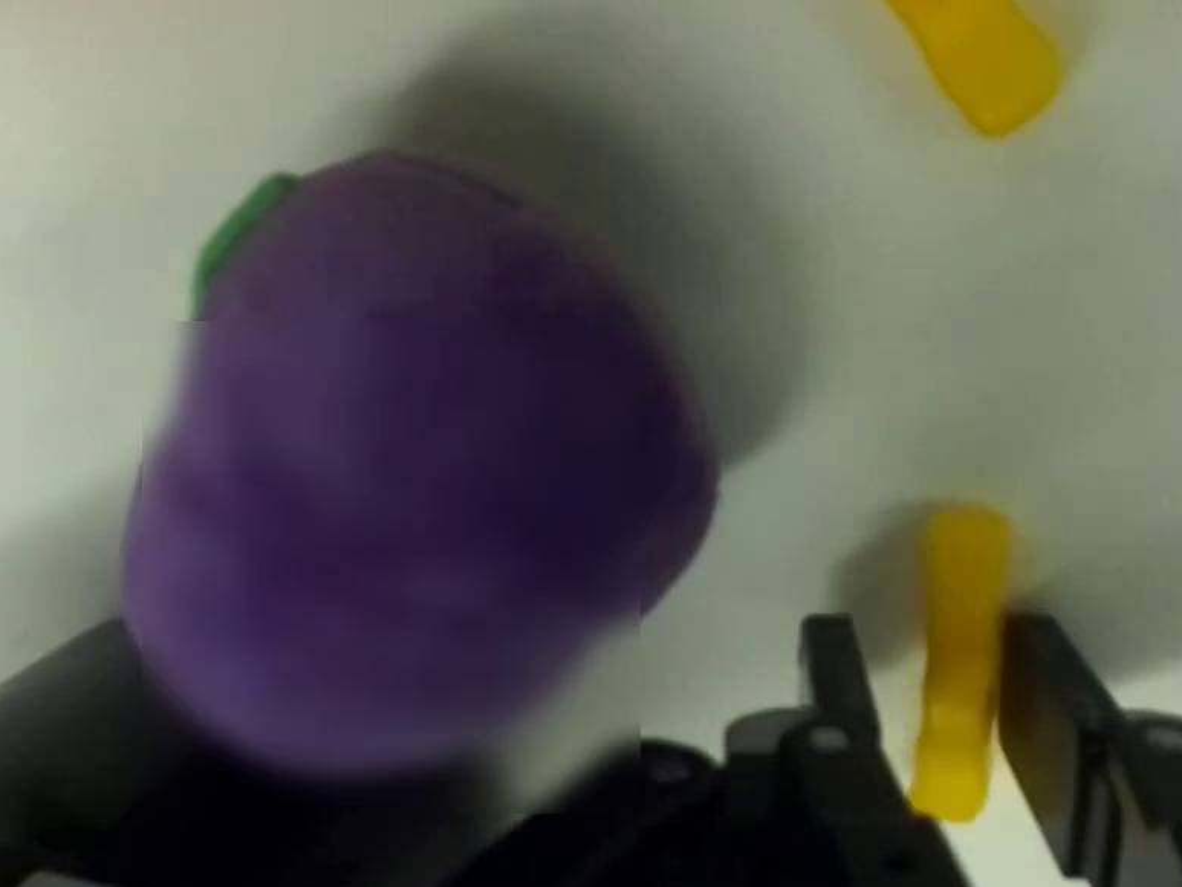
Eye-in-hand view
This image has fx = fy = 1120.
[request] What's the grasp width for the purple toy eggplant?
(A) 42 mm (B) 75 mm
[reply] (B)
